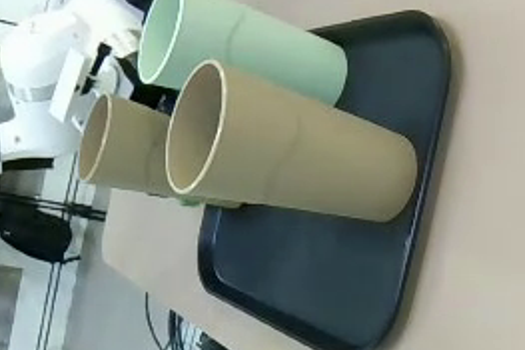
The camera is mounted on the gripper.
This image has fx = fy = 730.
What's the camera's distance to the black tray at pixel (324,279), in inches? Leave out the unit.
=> 23
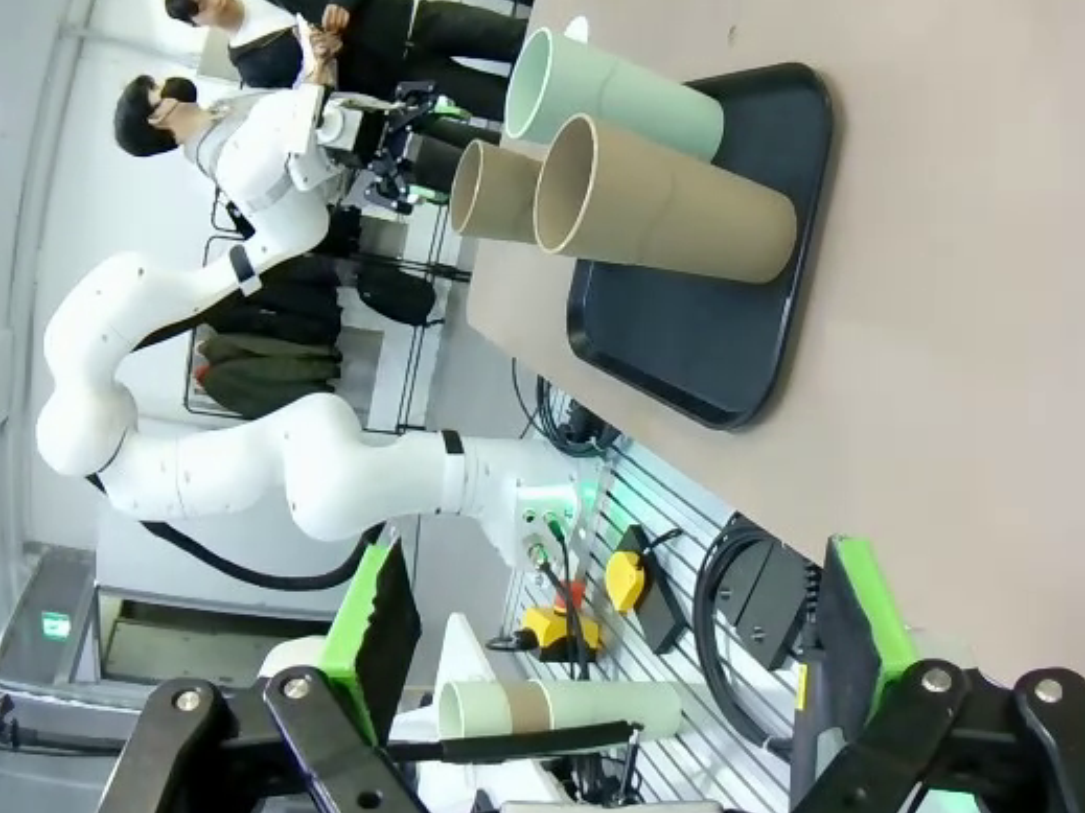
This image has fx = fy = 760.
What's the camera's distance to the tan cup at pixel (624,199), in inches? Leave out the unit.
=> 17
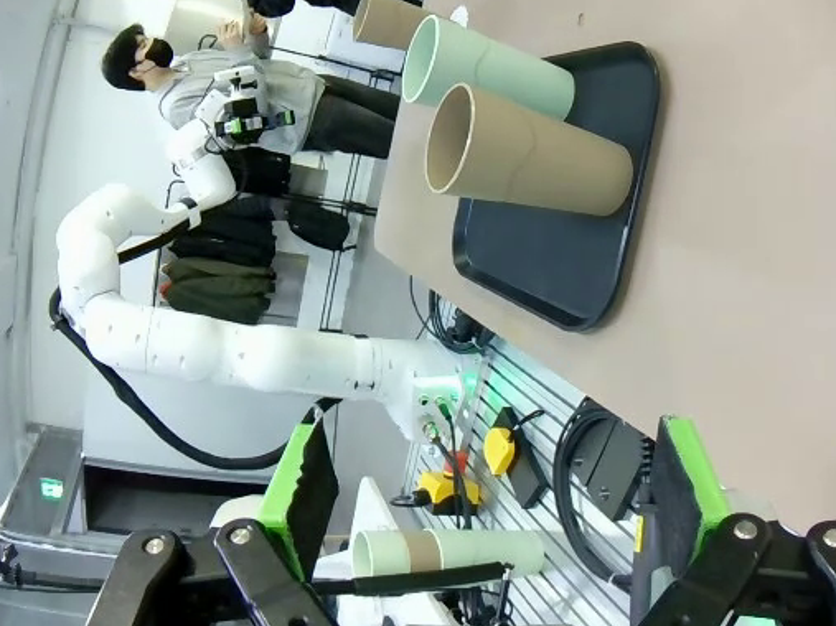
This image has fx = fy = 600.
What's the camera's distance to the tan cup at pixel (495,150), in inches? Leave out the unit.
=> 17
